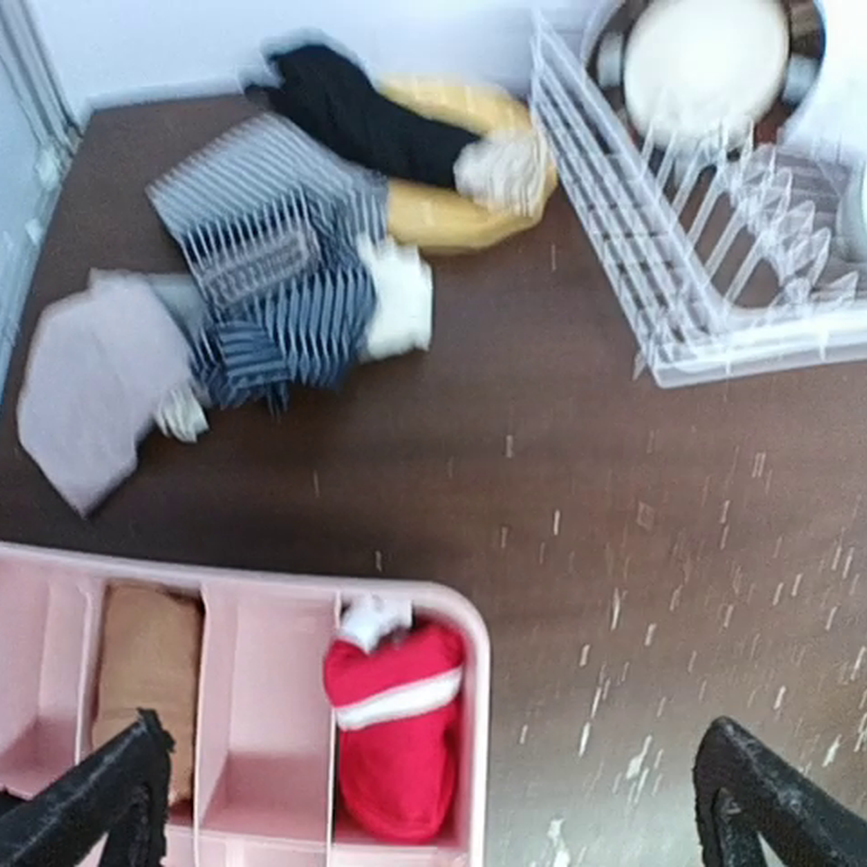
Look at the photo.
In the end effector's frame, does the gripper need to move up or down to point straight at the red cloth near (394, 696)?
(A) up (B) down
B
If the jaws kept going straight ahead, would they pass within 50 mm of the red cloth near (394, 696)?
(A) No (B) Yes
A
